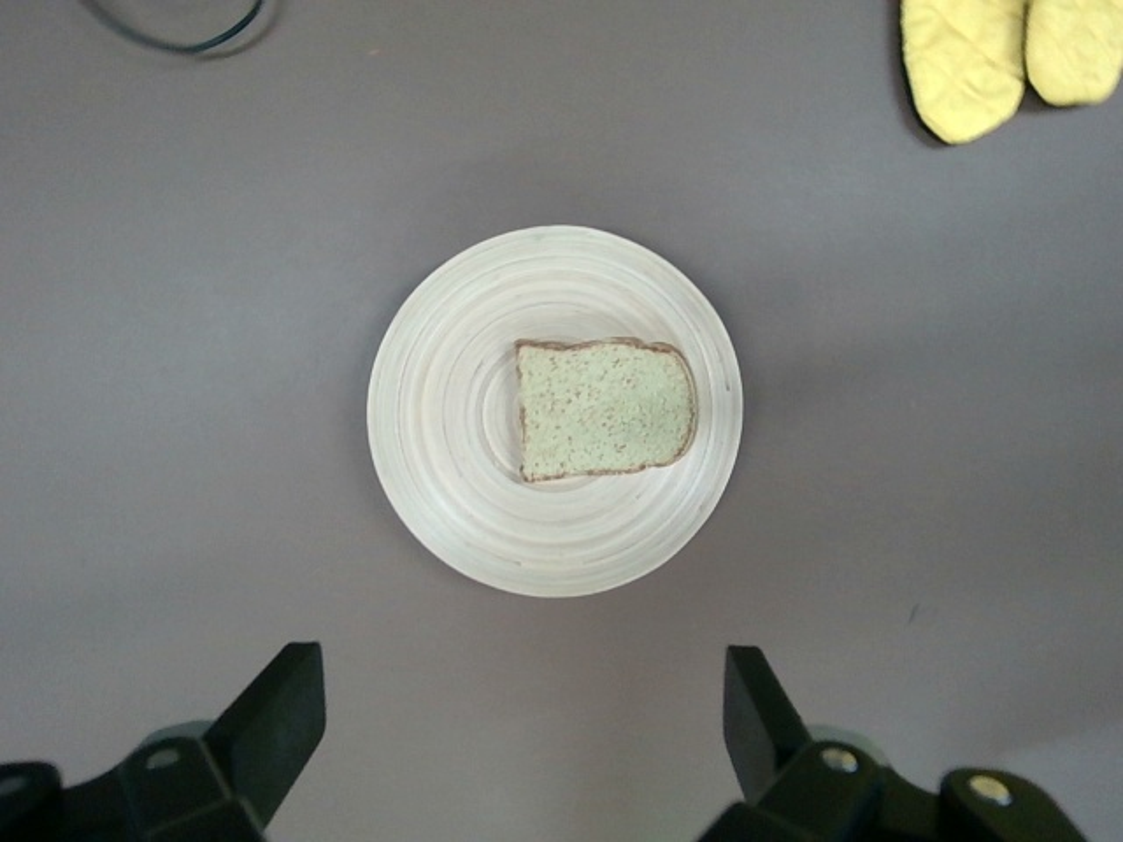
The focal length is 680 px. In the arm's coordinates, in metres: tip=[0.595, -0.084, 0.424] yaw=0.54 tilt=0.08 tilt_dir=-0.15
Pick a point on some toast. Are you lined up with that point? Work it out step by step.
Toast: pixel (602, 407)
Spot straight below the gripper: (524, 436)
Error right in the image ≈ 0.065 m
Error up in the image ≈ 0.023 m
Image right, in the arm's axes = (cos(yaw), sin(yaw)) = (cos(0.54), sin(0.54)) = (0.858, 0.514)
Image up, in the arm's axes = (-sin(yaw), cos(yaw)) = (-0.514, 0.858)
Move = error right * image right + error up * image up = 0.065 * (0.858, 0.514) + 0.023 * (-0.514, 0.858) = (0.044, 0.053) m
Target = tip + move = (0.595, -0.084) + (0.044, 0.053) = (0.639, -0.031) m
Distance to move = sqrt(0.044^2 + 0.053^2) = 0.069 m
Lined up (within 0.02 m)? 0.069 >= 0.02, so no
